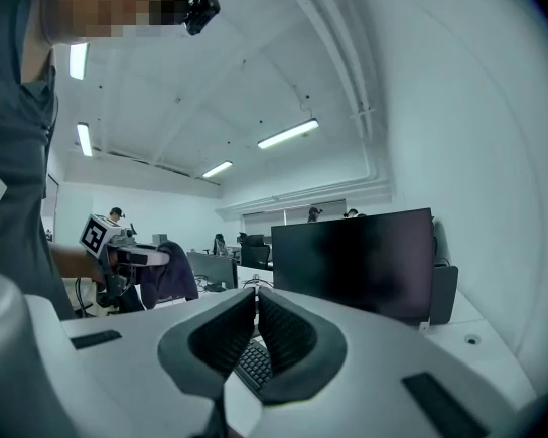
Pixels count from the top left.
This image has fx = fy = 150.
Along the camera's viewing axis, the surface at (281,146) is 3.4 m out.
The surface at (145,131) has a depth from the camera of 2.2 m.
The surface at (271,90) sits 2.0 m from the camera.
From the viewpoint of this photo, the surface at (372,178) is 2.7 m away.
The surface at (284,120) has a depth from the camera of 2.6 m.
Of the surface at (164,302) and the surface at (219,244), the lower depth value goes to the surface at (164,302).
